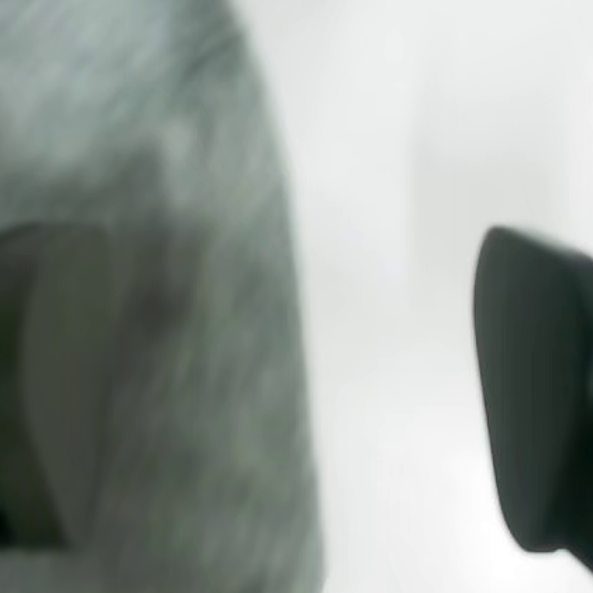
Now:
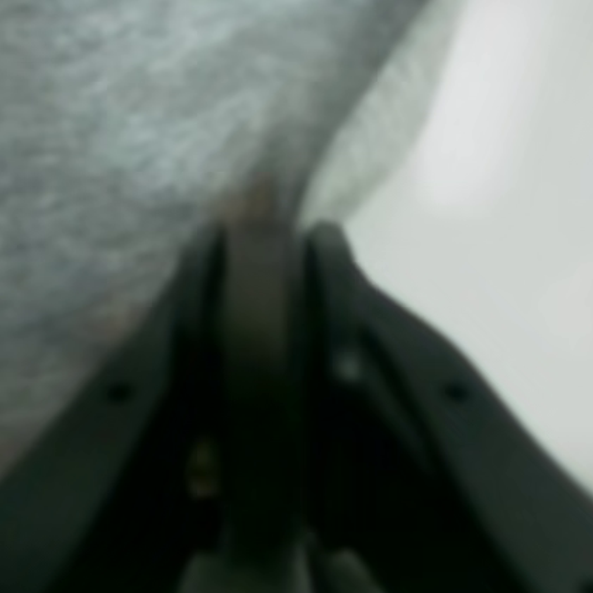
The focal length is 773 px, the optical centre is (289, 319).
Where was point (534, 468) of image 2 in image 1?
on the gripper
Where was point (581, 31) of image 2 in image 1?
out of view
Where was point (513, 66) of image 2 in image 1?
out of view
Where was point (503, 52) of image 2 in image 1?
out of view
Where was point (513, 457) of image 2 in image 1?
on the gripper
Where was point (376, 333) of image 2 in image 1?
on the gripper
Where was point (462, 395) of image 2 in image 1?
on the gripper
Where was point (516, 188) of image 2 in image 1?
out of view
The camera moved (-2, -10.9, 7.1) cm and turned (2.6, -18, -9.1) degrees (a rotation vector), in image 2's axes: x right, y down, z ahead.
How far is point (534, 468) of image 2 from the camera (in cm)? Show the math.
Match in image 1: it moves with the camera, so can't triangulate
Estimated depth: about 7.2 cm
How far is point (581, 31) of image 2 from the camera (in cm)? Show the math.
Match in image 1: out of view, so can't triangulate
Estimated depth: about 12.8 cm
